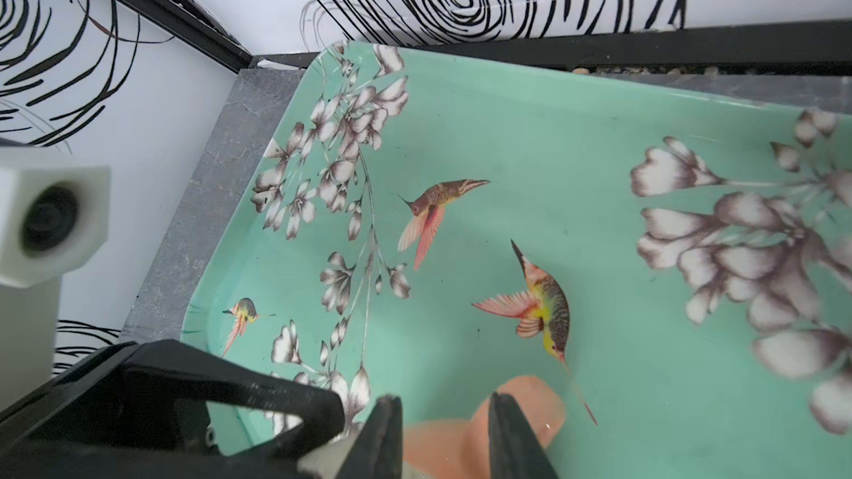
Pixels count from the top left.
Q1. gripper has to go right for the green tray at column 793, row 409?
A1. yes

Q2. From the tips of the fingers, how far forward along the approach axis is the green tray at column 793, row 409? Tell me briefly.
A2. Around 0.022 m forward.

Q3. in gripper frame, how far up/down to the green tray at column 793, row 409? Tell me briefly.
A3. Shift 0.028 m down.

